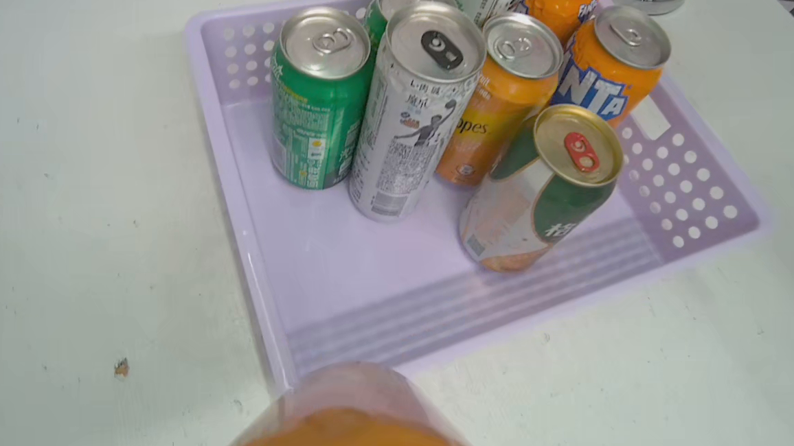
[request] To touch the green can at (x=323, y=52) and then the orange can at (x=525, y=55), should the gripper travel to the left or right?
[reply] right
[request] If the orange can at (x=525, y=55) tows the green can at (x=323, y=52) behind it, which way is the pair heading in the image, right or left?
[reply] right
